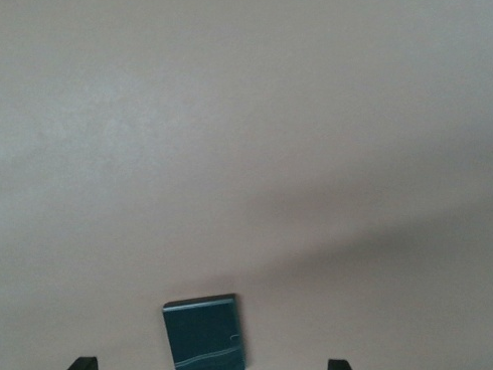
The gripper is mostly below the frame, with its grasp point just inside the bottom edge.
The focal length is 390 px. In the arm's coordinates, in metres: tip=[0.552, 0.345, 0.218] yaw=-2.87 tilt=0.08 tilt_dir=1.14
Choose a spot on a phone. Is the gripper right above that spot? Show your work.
Phone: at (204, 337)
Going straight down, the gripper lands at: (240, 247)
Gap right in the image ≈ -0.037 m
Gap up in the image ≈ -0.089 m
Image right, in the arm's axes = (cos(yaw), sin(yaw)) = (cos(-2.87), sin(-2.87)) = (-0.963, -0.268)
Image up, in the arm's axes = (-sin(yaw), cos(yaw)) = (0.268, -0.963)
Move = gap right · image right + gap up · image up = -0.037 · (-0.963, -0.268) + (-0.089) · (0.268, -0.963) = (0.012, 0.096) m
Target = tip + move = (0.552, 0.345) + (0.012, 0.096) = (0.564, 0.441) m
Length of the move = √(0.012² + 0.096²) = 0.097 m
Lined up (within 0.02 m)? 0.097 ≥ 0.02, so no
